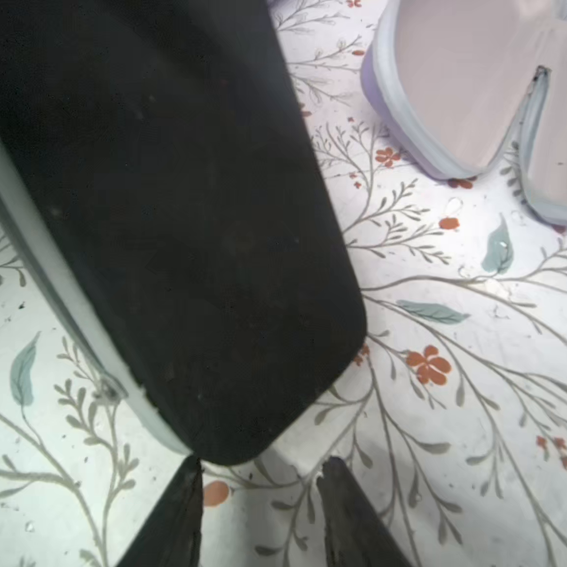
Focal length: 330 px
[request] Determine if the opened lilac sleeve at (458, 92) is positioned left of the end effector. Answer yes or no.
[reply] no
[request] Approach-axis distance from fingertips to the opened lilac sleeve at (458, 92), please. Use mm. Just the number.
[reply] 142
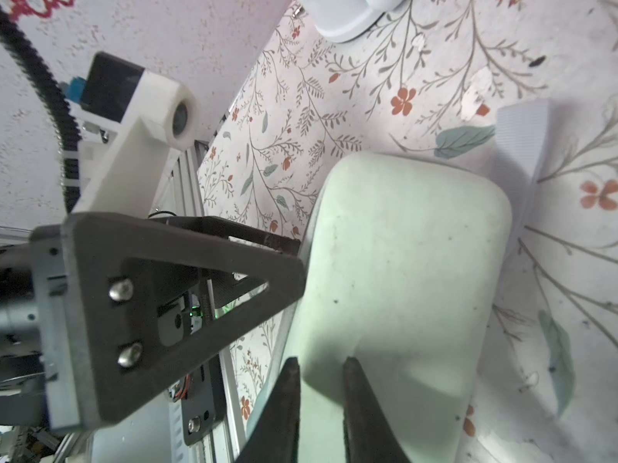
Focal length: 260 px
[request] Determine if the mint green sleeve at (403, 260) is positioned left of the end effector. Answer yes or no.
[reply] no
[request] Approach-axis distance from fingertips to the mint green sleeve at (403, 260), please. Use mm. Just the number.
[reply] 14
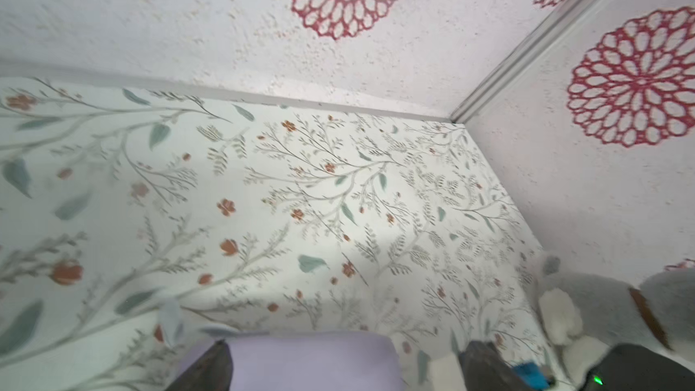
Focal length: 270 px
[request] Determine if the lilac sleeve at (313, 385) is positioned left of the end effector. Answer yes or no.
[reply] yes
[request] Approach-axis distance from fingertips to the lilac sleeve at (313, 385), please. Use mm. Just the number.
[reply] 61
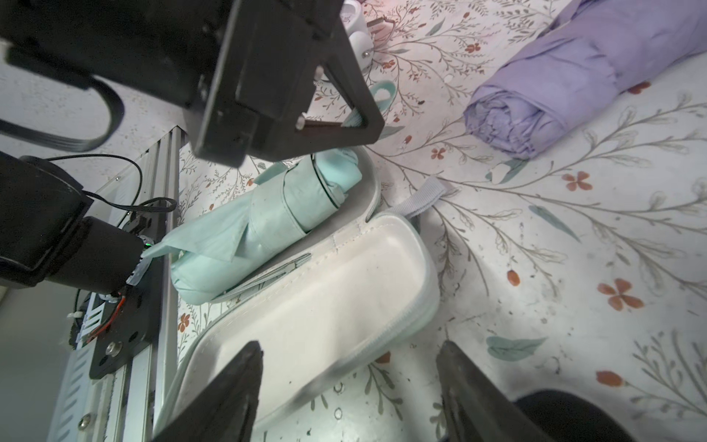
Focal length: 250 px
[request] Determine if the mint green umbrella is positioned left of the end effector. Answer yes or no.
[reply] yes
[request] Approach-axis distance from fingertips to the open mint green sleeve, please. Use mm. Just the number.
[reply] 61
